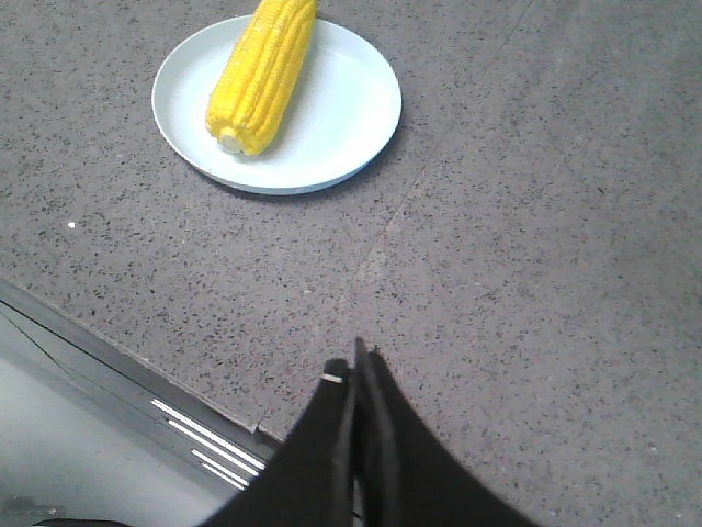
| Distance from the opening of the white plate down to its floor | 0.018 m |
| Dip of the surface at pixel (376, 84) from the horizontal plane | 40° |
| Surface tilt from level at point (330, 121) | 0° |
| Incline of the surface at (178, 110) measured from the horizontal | 22° |
